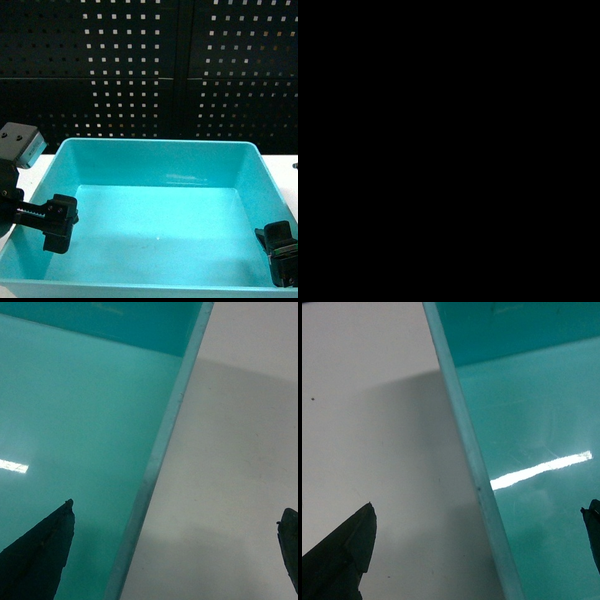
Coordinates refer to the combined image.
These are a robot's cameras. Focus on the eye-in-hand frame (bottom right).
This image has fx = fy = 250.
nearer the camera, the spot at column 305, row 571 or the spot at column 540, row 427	The spot at column 305, row 571.
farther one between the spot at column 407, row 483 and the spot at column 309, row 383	The spot at column 309, row 383.
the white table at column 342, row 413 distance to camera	8 inches.
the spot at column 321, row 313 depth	9 inches.
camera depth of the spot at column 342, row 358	8 inches.
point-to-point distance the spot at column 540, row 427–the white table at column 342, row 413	6 inches.
